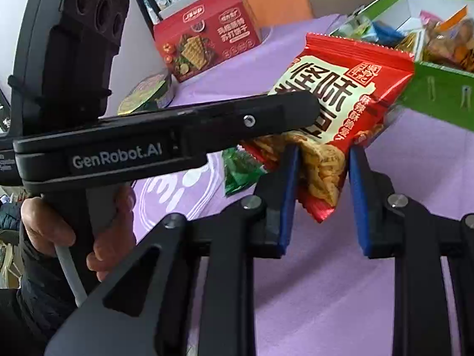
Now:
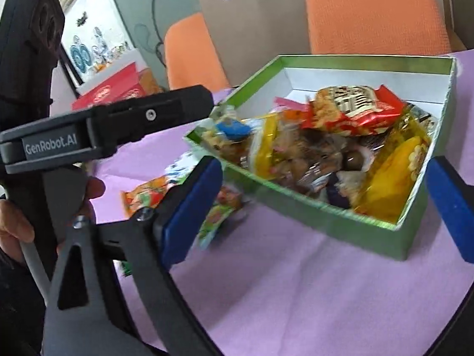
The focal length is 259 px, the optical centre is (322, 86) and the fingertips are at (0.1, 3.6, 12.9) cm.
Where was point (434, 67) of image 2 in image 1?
out of view
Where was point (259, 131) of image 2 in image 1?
[421, 31]
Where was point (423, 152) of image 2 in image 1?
out of view
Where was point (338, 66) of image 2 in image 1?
out of view
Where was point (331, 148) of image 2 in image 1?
out of view
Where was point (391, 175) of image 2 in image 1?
out of view
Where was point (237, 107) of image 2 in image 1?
[372, 20]
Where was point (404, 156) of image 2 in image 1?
out of view
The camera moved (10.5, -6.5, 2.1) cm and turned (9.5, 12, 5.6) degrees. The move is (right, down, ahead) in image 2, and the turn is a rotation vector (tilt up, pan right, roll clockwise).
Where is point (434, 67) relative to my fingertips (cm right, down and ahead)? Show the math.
Match in image 1: out of view, so can't triangulate
Depth ≈ 28.2 cm
Right of the camera ≈ 13.1 cm
Down from the camera ≈ -2.2 cm
Offset = (right, down, depth) − fingertips = (13.1, -2.2, 28.2) − (0.1, 3.6, 12.9) = (13.0, -5.8, 15.3) cm
Is that point where the fingertips would close? no
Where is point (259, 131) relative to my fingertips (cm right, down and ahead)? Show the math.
Match in image 1: (421, 31)
Lens distortion: too large to triangulate
Depth ≈ 25.2 cm
Right of the camera ≈ -6.3 cm
Down from the camera ≈ 4.5 cm
Offset = (right, down, depth) − fingertips = (-6.3, 4.5, 25.2) − (0.1, 3.6, 12.9) = (-6.4, 0.9, 12.3) cm
Is that point where the fingertips would close? no
